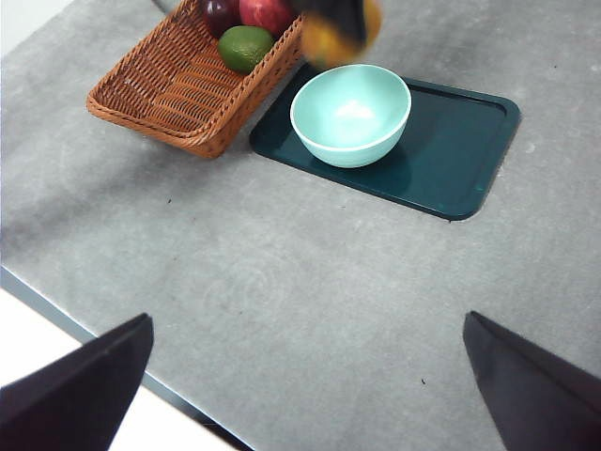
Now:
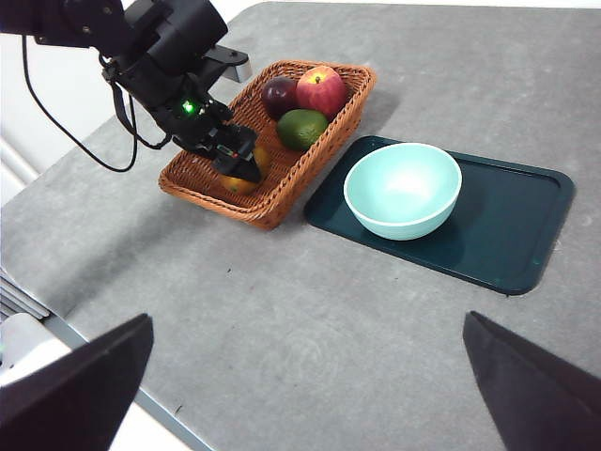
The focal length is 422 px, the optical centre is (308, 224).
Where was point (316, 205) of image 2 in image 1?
[263, 132]
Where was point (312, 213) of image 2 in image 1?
[258, 141]
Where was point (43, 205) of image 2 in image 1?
out of view
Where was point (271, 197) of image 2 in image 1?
[212, 121]
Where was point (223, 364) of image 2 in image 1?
[166, 295]
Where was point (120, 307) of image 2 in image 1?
[51, 241]
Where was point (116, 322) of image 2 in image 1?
[47, 257]
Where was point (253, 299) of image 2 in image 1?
[196, 230]
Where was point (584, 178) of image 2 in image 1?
[530, 106]
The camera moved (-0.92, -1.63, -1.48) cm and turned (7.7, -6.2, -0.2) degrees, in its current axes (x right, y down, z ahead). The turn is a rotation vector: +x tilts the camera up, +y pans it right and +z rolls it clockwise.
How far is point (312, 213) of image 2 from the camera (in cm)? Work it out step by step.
In image 1: (258, 141)
Lens distortion: small
Corrected for the turn = (258, 141) rotated by (-7.7, 6.2, 0.2) degrees = (305, 199)
Shift in y = 199 − 213 = -14 px
Pixels from centre = 199 − 224 = -25 px
Depth = (focal length × move down − pixels from centre × move ahead) ÷ shift = (422 × (-1.63) − (-25) × (-1.48)) ÷ (-14) = (-687.86 − 37) ÷ (-14) = -724.86 ÷ (-14) = 51.8 cm
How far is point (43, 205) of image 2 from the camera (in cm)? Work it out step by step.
In image 1: out of view, so can't triangulate
Depth by eye ≈ 69.5 cm
